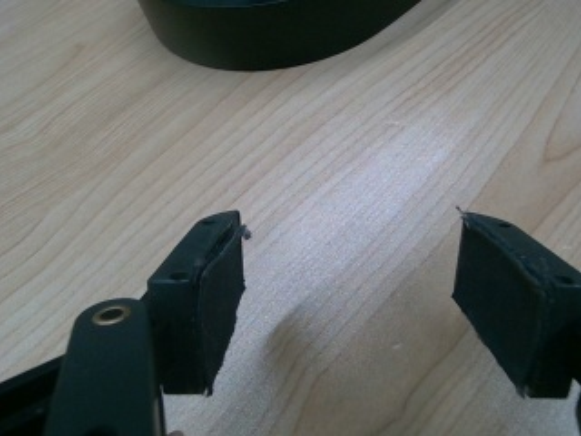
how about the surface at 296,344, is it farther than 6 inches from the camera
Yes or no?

no

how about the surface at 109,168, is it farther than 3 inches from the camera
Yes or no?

yes

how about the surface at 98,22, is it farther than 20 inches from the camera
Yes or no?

no

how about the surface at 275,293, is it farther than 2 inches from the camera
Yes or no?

yes

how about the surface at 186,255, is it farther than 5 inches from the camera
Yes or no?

no

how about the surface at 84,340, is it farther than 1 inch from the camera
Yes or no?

yes

